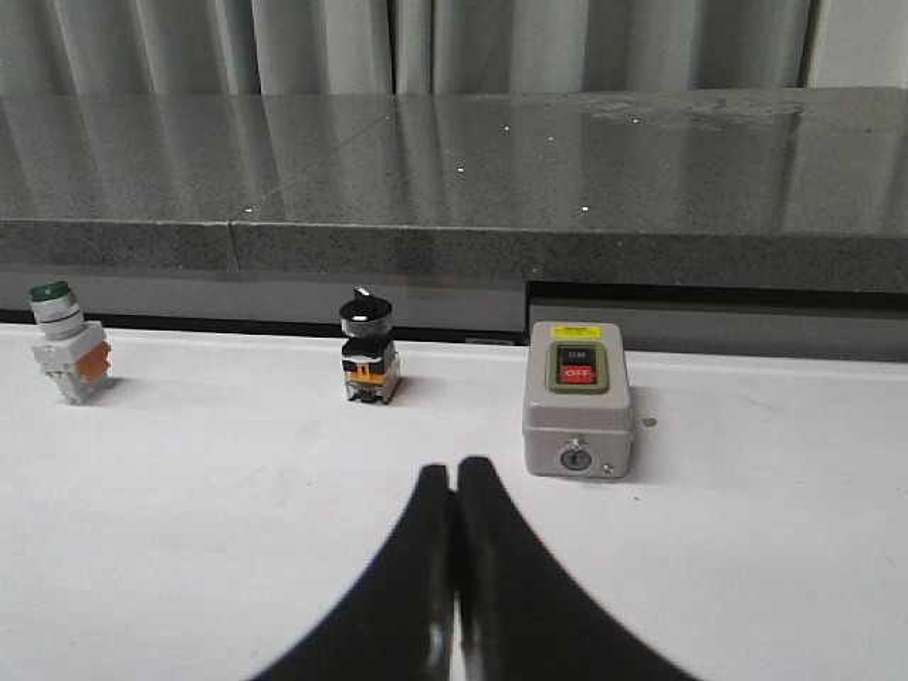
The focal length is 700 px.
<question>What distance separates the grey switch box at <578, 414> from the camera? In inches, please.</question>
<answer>14.6 in or so.</answer>
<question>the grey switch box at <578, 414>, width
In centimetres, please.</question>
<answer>Roughly 5.6 cm.</answer>
